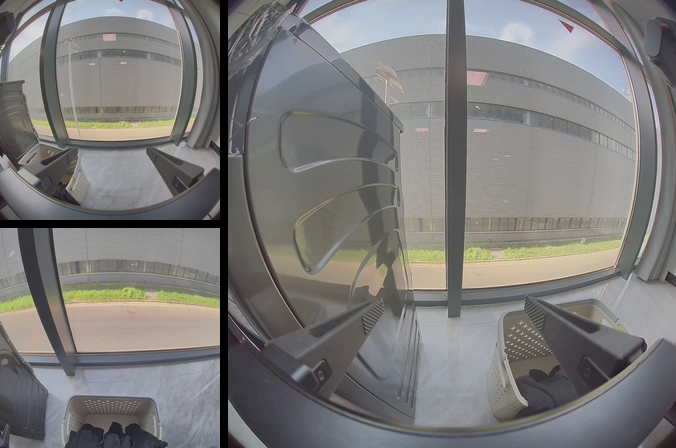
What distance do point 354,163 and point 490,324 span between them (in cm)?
79.1

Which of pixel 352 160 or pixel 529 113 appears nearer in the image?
pixel 352 160

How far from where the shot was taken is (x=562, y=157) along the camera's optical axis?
2.282 ft

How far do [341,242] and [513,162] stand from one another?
77.7 cm

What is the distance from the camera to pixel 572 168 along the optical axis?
717 millimetres

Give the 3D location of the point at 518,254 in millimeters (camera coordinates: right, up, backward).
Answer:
(407, -184, -873)

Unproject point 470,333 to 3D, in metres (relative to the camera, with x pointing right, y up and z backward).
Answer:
(0.080, -0.490, -0.585)

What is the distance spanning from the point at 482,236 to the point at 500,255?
170mm

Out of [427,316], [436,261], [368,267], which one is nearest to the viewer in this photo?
[368,267]

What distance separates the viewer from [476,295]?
816mm

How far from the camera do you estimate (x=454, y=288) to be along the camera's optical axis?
2.215 ft

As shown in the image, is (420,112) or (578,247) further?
(578,247)

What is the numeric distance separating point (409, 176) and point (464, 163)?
28.0 cm

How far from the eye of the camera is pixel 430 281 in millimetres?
852

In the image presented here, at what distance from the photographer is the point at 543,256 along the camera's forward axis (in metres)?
0.887

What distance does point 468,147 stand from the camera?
674mm

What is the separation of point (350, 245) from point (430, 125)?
650 millimetres

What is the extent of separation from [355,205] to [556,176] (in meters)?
0.938

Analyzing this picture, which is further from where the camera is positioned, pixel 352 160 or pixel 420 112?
pixel 420 112

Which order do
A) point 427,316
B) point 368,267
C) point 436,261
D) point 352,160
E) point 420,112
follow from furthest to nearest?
point 436,261 → point 427,316 → point 420,112 → point 368,267 → point 352,160

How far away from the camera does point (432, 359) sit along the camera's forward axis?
465 mm

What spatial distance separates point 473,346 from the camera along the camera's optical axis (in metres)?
0.525

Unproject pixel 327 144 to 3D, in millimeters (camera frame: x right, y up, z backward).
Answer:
(-131, 84, -120)
